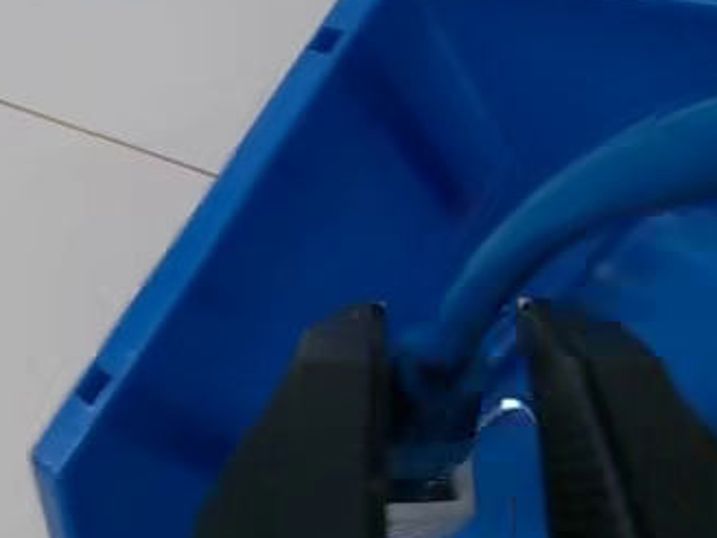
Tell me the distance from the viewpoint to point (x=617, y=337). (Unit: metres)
0.081
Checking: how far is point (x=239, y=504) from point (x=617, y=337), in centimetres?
3.8
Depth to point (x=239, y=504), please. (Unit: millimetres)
67
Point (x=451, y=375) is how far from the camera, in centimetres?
8.8
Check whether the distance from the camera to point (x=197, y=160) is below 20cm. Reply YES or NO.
NO.
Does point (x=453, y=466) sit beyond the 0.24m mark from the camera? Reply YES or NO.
NO.
